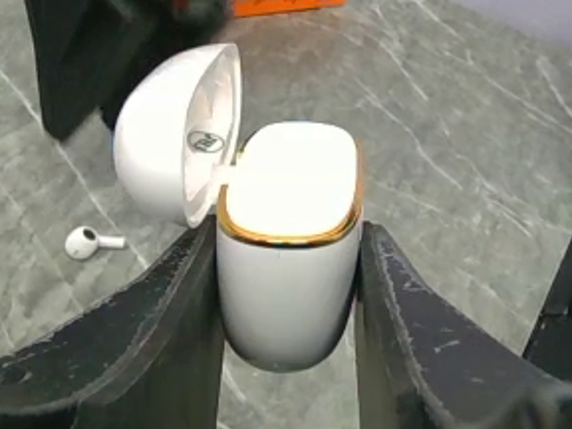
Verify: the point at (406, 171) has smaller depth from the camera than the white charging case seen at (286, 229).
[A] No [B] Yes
A
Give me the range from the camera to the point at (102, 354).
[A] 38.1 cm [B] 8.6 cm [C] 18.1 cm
B
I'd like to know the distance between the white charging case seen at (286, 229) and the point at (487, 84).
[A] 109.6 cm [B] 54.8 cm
B
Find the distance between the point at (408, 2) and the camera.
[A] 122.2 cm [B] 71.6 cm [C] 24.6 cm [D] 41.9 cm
B
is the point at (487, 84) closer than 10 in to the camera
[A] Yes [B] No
B
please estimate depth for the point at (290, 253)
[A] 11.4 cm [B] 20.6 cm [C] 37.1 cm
A
